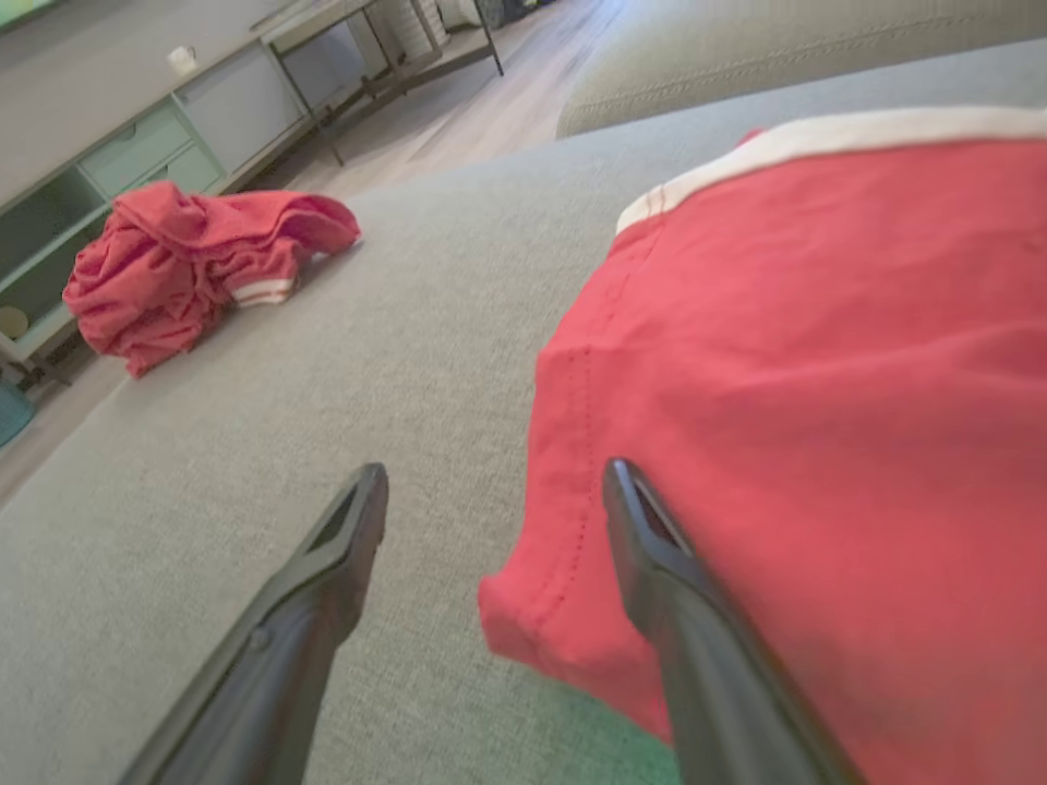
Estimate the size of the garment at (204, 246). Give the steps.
Real span ≈ 17.1 cm
Opposite edges: (75, 315), (303, 194)
Span in pixels = √((303 - 75)² + (315 - 194)²) = 258 px
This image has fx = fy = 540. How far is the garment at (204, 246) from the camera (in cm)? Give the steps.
Depth = focal length · real span / span in pixels = 540 · 17.1 / 258 = 35.8 cm
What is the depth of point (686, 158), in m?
0.250
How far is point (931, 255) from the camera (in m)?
0.092
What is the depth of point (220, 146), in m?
2.028
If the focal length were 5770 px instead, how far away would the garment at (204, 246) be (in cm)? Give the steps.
Depth = focal length · real span / span in pixels = 5770 · 17.1 / 258 = 382.4 cm
